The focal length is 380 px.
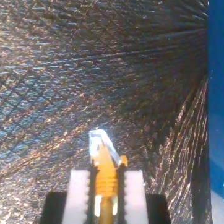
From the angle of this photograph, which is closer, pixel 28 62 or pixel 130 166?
pixel 28 62

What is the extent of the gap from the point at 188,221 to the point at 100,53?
168mm

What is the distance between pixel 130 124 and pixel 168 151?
43mm

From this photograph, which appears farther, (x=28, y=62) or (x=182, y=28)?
(x=182, y=28)

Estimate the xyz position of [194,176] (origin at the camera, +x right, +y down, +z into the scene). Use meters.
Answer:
(0.073, 0.057, 0.339)

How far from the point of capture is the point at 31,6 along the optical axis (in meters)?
0.27

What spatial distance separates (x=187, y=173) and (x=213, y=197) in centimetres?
9.5

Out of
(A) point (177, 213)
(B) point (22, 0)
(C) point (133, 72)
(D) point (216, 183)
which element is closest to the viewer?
(B) point (22, 0)

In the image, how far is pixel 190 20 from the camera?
0.33m

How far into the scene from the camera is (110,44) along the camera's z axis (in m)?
0.30

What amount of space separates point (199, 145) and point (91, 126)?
0.10m

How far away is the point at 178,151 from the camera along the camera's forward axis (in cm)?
33.2

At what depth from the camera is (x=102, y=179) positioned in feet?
0.44

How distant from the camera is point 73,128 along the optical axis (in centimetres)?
29.4

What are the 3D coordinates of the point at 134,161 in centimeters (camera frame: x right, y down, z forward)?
(1.9, 4.1, 31.6)

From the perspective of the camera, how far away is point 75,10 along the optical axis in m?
0.28

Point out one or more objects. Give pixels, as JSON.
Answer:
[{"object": "cable", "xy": [104, 182]}]

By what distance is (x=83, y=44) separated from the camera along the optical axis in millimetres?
289
